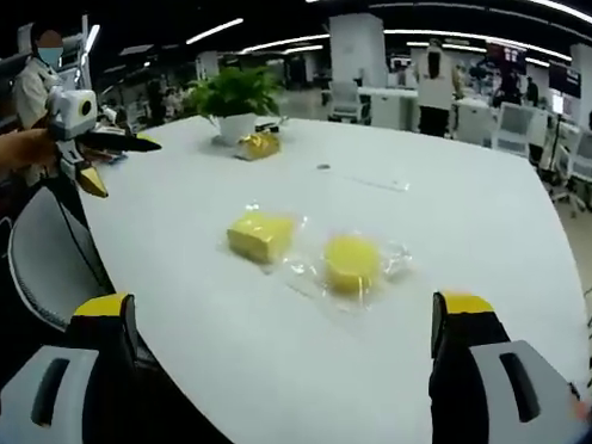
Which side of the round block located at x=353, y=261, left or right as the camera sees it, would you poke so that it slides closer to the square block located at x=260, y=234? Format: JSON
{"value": "right"}
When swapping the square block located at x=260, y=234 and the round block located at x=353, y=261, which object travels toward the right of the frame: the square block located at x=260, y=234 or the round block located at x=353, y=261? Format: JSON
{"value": "the square block"}
